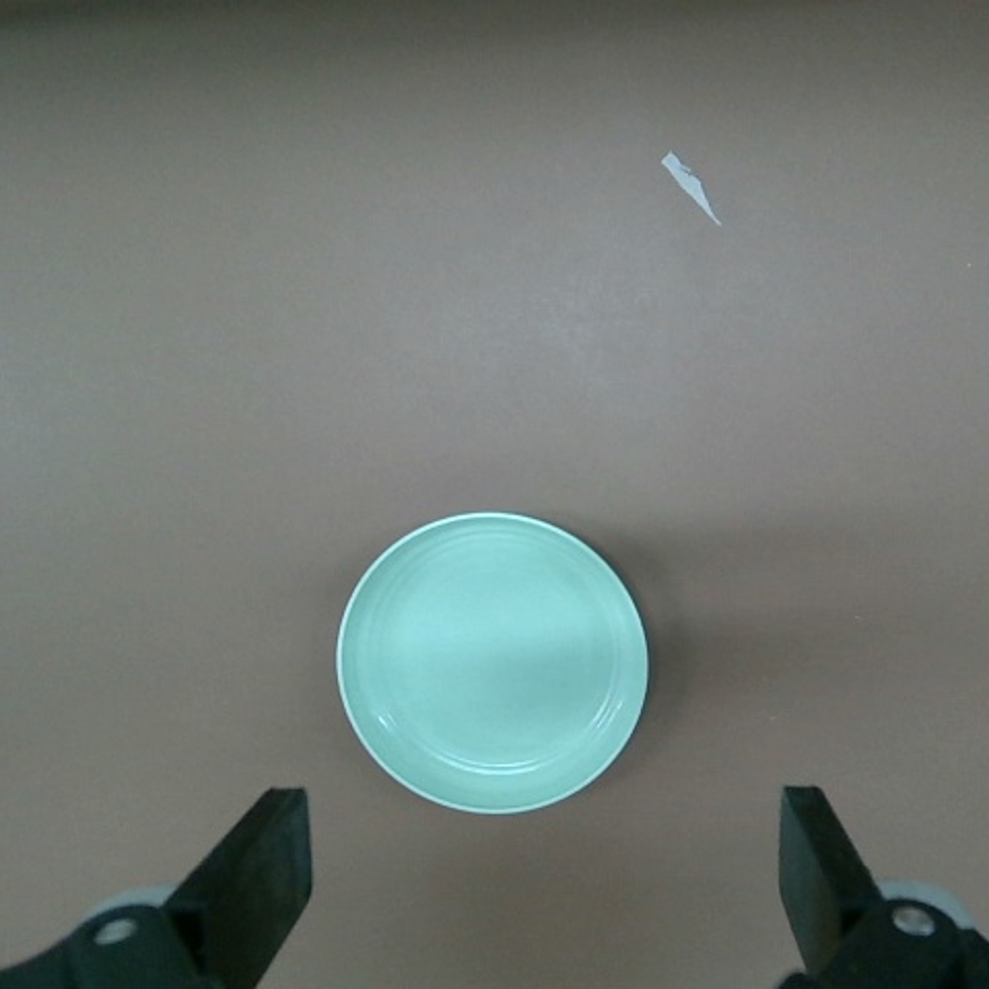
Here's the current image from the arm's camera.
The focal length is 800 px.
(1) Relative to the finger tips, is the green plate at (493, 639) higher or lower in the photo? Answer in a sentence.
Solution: In the photo, the green plate at (493, 639) appears higher than the finger tips.
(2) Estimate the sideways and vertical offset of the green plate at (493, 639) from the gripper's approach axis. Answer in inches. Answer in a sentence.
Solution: To center the green plate at (493, 639) on the tool axis, the gripper moves 2.3 in to the left and 2.3 in down.
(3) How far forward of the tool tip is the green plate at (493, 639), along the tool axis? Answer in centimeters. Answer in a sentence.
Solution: The gripper's remaining advance to be level with the green plate at (493, 639) is 35.6 cm.
